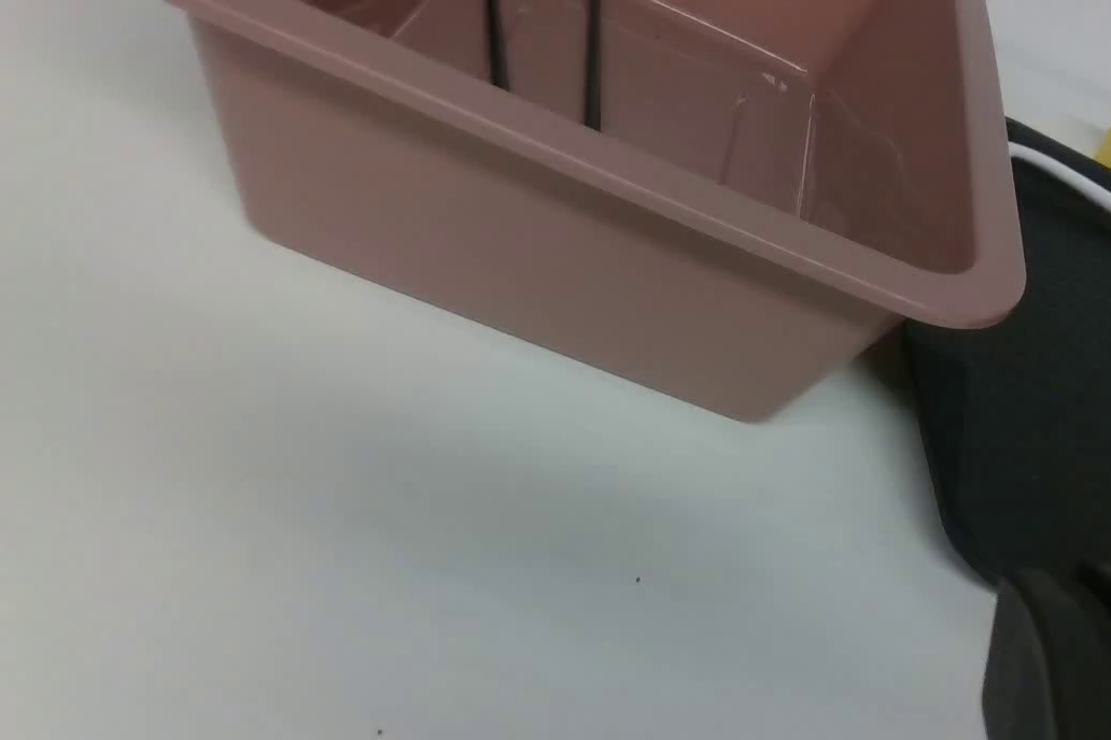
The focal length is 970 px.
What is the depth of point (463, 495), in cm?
24.7
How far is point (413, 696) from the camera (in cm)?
21.0
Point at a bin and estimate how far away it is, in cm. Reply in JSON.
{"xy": [704, 243], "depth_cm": 22.9}
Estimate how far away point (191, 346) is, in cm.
24.6
